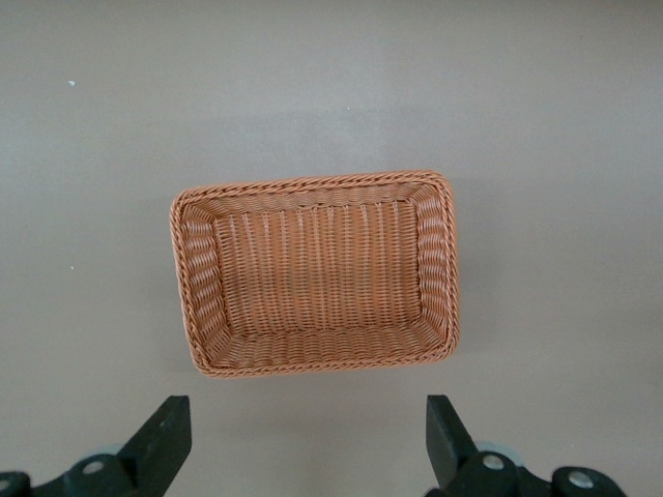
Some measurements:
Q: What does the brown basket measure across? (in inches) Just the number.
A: 9.3
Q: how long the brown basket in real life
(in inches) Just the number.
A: 13.4
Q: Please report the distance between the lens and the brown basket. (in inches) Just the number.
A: 21.7
